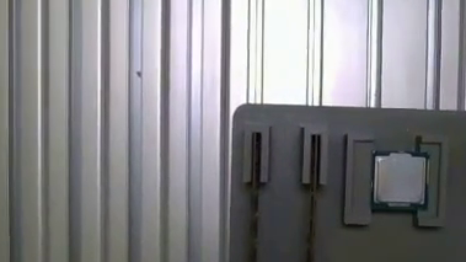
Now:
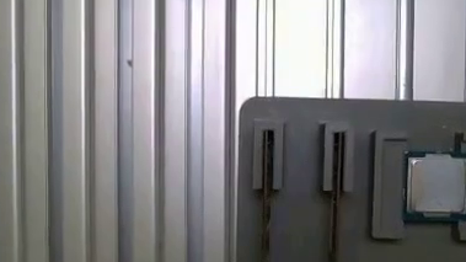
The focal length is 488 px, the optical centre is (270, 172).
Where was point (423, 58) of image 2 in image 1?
[390, 71]
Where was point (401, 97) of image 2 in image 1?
[371, 104]
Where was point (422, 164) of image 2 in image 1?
[387, 161]
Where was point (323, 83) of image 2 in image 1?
[305, 91]
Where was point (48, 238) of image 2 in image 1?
[68, 223]
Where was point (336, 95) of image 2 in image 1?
[315, 102]
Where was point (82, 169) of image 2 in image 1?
[98, 164]
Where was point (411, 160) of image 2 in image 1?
[377, 158]
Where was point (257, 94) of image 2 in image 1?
[248, 101]
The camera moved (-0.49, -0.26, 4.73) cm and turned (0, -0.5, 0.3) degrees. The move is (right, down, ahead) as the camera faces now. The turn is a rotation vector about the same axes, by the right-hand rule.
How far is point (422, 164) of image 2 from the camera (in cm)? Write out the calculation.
Match in image 1: (387, 161)
Lens distortion: small
Corrected for the turn = (387, 161) rotated by (0, 0.5, -0.3) degrees = (391, 160)
Shift in x = 391 - 422 = -31 px
Pixels from centre = 391 - 270 = 121 px
Depth = (focal length * move right - pixels from centre * move ahead) / shift = (488 * (-0.49) - 121 * 4.73) / (-31) = (-239.12 - 572.33) / (-31) = -811.45 / (-31) = 26.2 cm
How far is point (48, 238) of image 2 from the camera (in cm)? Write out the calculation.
Match in image 1: (68, 223)
Lens distortion: small
Corrected for the turn = (68, 223) rotated by (0, 0.5, -0.3) degrees = (73, 224)
Shift in x = 73 - 48 = 25 px
Pixels from centre = 73 - 270 = -197 px
Depth = (focal length * move right - pixels from centre * move ahead) / shift = (488 * (-0.49) - (-197) * 4.73) / 25 = (-239.12 - (-931.81)) / 25 = 692.69 / 25 = 27.7 cm
